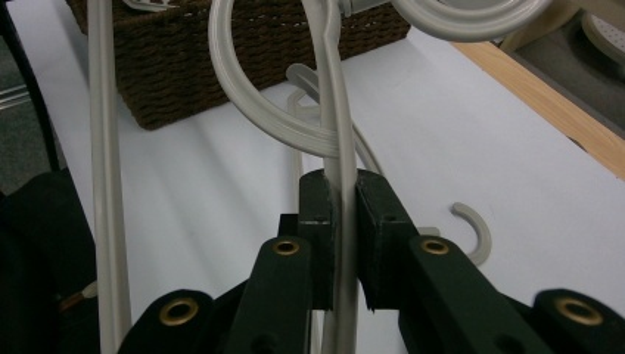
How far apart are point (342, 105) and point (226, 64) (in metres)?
0.038

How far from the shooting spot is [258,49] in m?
0.329

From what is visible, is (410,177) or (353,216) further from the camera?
(410,177)

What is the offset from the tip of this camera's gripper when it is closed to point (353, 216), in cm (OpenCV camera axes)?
(0.3, 0.5, -1.9)

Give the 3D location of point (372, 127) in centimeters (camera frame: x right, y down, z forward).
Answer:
(6.9, -5.6, 36.5)

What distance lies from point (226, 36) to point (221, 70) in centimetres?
1.6

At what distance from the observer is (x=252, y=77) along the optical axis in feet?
1.166

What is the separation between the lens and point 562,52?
151.7 cm

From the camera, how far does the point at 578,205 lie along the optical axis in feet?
1.095

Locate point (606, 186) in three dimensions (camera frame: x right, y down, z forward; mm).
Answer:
(324, 11, 350)

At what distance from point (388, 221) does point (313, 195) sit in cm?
2.3

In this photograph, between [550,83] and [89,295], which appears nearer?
[89,295]

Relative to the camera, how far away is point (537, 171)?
13.89 inches

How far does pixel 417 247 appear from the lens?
7.1cm

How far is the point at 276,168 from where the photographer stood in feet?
1.069

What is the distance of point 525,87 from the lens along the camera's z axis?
45.8 centimetres

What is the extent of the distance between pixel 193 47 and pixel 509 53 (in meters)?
1.629

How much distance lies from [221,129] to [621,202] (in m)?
0.435

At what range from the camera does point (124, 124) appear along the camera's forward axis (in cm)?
33.7

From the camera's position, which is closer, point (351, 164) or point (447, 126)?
point (351, 164)

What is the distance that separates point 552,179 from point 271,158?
30.6 centimetres

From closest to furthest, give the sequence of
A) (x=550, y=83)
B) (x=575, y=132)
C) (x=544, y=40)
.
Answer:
(x=575, y=132) < (x=550, y=83) < (x=544, y=40)

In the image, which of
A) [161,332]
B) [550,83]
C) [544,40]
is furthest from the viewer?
[544,40]

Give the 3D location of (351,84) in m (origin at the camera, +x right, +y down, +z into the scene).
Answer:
(0.049, -0.115, 0.399)

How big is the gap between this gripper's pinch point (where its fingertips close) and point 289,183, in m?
0.208

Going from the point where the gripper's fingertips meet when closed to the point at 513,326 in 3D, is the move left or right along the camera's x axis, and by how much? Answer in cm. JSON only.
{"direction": "right", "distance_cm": 2.3}

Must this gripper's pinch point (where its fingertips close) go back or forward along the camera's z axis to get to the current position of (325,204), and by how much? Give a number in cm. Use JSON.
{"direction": "back", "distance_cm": 2.8}
